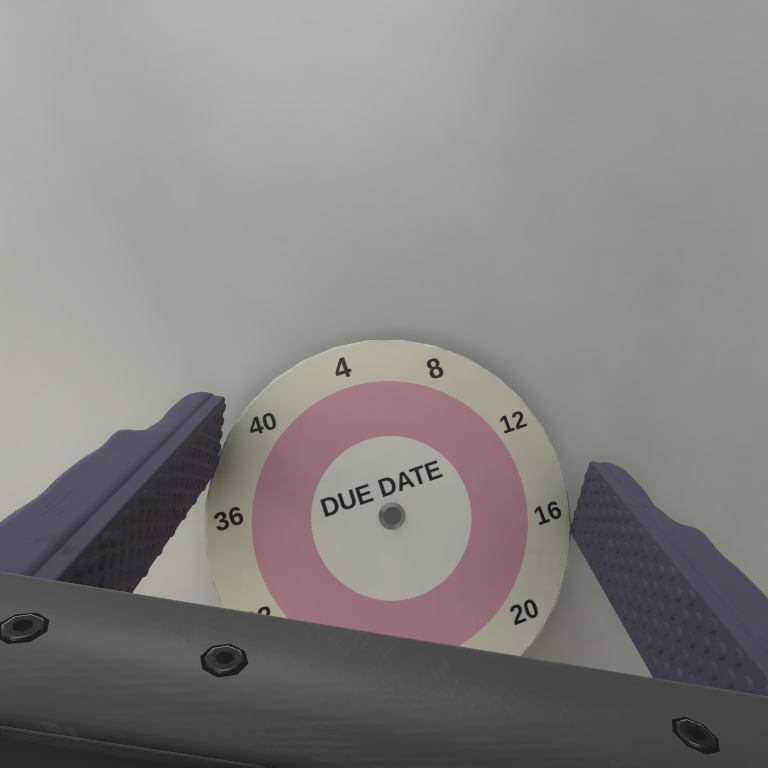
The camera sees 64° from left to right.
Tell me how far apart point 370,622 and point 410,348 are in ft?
0.270

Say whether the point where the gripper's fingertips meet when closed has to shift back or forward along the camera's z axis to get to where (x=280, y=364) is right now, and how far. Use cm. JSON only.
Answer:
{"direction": "forward", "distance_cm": 3.3}

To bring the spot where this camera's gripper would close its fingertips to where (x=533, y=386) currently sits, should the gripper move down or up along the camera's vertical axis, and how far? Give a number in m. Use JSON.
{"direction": "up", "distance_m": 0.023}

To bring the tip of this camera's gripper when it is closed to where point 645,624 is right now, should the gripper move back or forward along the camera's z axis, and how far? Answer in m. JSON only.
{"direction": "back", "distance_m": 0.049}

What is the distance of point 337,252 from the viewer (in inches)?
8.70

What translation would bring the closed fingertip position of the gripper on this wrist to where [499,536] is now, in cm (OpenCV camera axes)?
(2.9, 2.1, 0.0)

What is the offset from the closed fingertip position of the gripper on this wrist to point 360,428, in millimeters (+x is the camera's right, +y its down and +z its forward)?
(-13, -11, 4)

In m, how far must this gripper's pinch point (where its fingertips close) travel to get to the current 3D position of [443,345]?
0.055

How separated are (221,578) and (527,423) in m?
0.102

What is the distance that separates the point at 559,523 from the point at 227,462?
0.332 ft

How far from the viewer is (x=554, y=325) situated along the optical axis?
22.4 cm

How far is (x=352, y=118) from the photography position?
0.224m

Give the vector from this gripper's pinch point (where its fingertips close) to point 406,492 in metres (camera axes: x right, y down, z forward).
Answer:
(0.001, 0.008, 0.001)

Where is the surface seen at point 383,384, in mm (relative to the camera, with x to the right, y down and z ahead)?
(0, 0, 191)

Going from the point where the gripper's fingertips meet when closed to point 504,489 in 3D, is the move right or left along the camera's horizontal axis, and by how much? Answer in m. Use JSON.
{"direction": "right", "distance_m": 0.031}

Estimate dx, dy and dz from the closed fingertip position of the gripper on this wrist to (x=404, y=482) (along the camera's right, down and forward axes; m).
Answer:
(0.001, 0.005, 0.001)

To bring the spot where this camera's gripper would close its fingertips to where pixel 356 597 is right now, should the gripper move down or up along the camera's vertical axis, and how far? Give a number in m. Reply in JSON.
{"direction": "down", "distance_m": 0.037}

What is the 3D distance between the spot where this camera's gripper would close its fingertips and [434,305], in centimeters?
6.6

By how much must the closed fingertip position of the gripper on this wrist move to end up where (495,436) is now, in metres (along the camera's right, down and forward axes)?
(0.029, -0.008, 0.007)

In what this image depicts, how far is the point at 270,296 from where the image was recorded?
0.219 m
